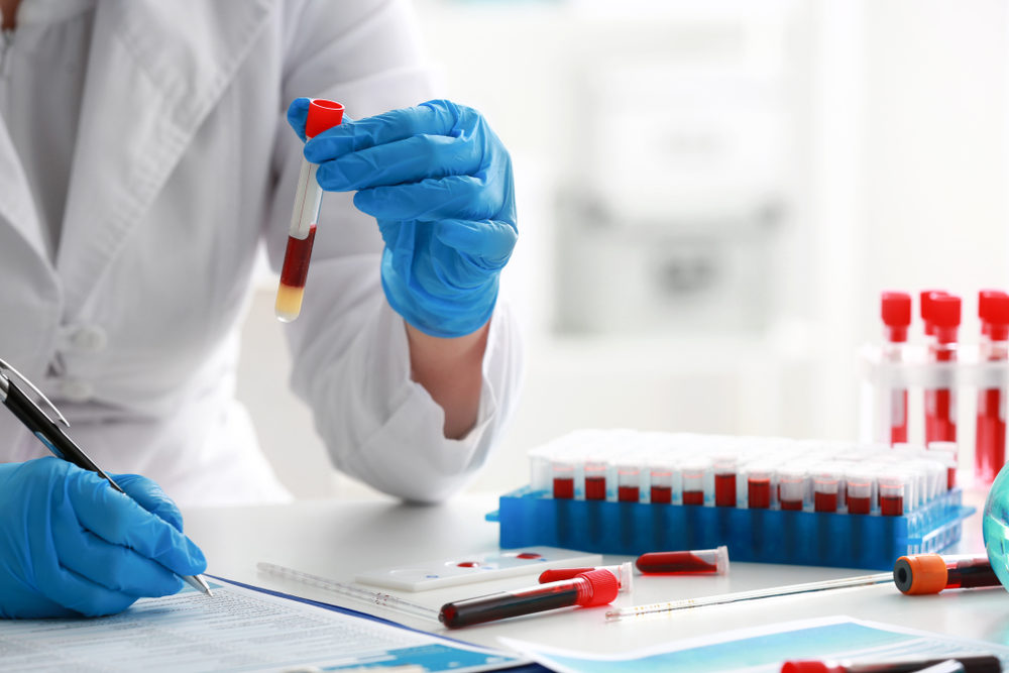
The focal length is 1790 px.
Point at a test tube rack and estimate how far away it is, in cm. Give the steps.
Position in the image: (746, 515)
Edges: (499, 498), (972, 511)
Size in the image = sqrt((972 - 499)**2 + (511 - 498)**2) = 473 px
Actual size ~ 23.3 cm
Depth = focal length * actual size / size in the image = 1790 * 23.3 / 473 = 88.2 cm
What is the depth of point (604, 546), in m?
0.889
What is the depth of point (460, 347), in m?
0.997
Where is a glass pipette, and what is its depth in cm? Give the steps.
Position in the image: (746, 596)
Edges: (606, 614), (891, 576)
Size in the image = sqrt((891 - 606)**2 + (614 - 576)**2) = 288 px
Actual size ~ 12.8 cm
Depth = focal length * actual size / size in the image = 1790 * 12.8 / 288 = 79.6 cm
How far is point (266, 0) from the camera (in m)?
1.049
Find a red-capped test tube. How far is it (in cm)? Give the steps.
Position in the image: (304, 217)
Edges: (286, 322), (326, 100)
Size in the image = sqrt((326 - 286)**2 + (322 - 100)**2) = 226 px
Actual size ~ 10.6 cm
Depth = focal length * actual size / size in the image = 1790 * 10.6 / 226 = 84.0 cm
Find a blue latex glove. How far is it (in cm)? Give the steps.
Position in the image: (427, 205)
Edges: (376, 116), (489, 318)
Size in the image = sqrt((489 - 376)**2 + (318 - 116)**2) = 231 px
Actual size ~ 11.3 cm
Depth = focal length * actual size / size in the image = 1790 * 11.3 / 231 = 87.6 cm
